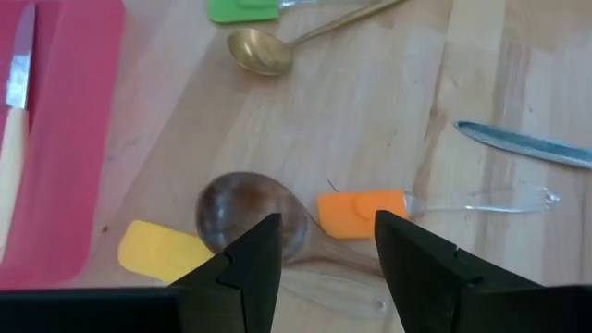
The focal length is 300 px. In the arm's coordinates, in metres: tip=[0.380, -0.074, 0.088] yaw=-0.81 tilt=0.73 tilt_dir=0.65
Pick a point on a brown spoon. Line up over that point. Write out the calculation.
Brown spoon: at (246, 208)
Going straight down, the gripper lands at: (302, 249)
Gap right in the image ≈ -0.036 m
Gap up in the image ≈ 0.023 m
Image right, in the arm's axes = (cos(yaw), sin(yaw)) = (cos(-0.81), sin(-0.81)) = (0.689, -0.724)
Image up, in the arm's axes = (-sin(yaw), cos(yaw)) = (0.724, 0.689)
Move = gap right * image right + gap up * image up = -0.036 * (0.689, -0.724) + 0.023 * (0.724, 0.689) = (-0.008, 0.042) m
Target = tip + move = (0.380, -0.074) + (-0.008, 0.042) = (0.372, -0.032) m
Distance to move = sqrt((-0.008)^2 + 0.042^2) = 0.043 m
Lined up before moving (within 0.02 m)? 0.043 >= 0.02, so no
